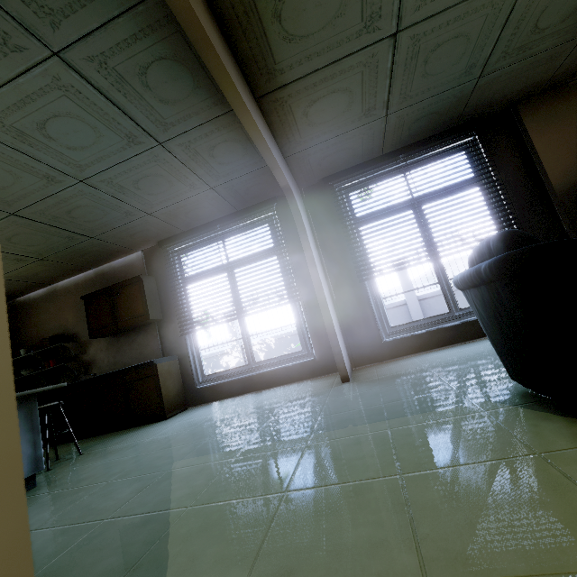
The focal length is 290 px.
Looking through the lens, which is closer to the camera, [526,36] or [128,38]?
[128,38]

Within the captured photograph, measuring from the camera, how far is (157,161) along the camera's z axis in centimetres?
308

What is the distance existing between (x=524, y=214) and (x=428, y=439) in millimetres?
3681

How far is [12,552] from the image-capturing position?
0.82 feet

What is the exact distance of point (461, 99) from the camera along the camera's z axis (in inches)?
134

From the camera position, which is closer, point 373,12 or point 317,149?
point 373,12

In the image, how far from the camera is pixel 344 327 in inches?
162

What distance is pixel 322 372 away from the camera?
4.13m

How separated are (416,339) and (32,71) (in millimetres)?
4488

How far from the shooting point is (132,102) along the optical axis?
235cm

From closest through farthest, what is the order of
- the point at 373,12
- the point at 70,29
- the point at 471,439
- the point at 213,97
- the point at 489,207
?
1. the point at 471,439
2. the point at 70,29
3. the point at 373,12
4. the point at 213,97
5. the point at 489,207

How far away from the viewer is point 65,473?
263cm

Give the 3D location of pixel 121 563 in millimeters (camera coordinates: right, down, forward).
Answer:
(-634, 1041, 1094)

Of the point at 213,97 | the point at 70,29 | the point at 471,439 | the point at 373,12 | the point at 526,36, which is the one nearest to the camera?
the point at 471,439

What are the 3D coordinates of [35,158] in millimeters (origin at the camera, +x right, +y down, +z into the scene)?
(-2304, -1187, 2629)

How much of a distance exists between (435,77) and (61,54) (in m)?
3.24

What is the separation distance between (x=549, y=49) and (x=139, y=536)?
5206mm

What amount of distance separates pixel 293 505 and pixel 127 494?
1.21 m

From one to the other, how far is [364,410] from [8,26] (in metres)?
3.30

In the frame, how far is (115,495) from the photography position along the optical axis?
5.84 feet

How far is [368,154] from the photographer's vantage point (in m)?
4.04

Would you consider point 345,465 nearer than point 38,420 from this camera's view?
Yes

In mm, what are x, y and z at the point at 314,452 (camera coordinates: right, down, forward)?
(144, 920, 1622)
